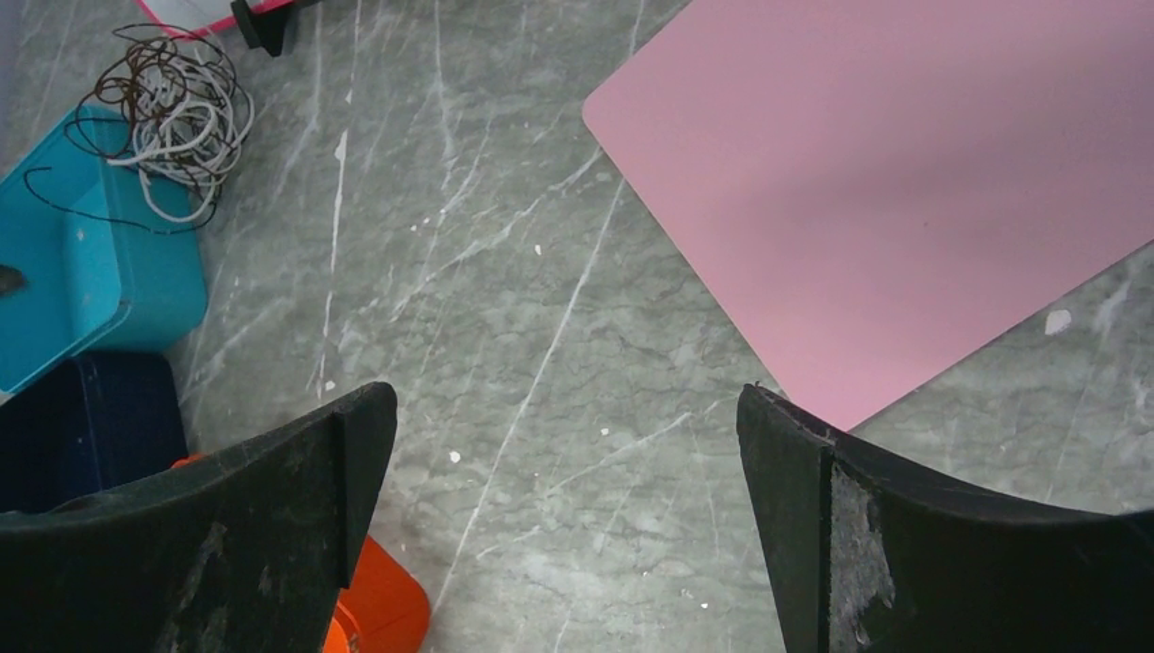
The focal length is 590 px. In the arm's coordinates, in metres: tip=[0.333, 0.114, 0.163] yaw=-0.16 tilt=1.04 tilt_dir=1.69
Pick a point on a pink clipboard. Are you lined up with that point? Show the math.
Pink clipboard: pixel (883, 153)
Where the gripper would land if lowered straight down: (710, 395)
Offset right in the image ≈ 0.082 m
Offset up in the image ≈ 0.107 m
Image right, in the arm's axes = (cos(yaw), sin(yaw)) = (cos(-0.16), sin(-0.16)) = (0.987, -0.159)
Image up, in the arm's axes = (-sin(yaw), cos(yaw)) = (0.159, 0.987)
Move = offset right × image right + offset up × image up = 0.082 × (0.987, -0.159) + 0.107 × (0.159, 0.987) = (0.098, 0.093) m
Target = tip + move = (0.333, 0.114) + (0.098, 0.093) = (0.431, 0.207) m
Distance to move = √(0.098² + 0.093²) = 0.135 m
Lined up (within 0.02 m)? 0.135 ≥ 0.02, so no
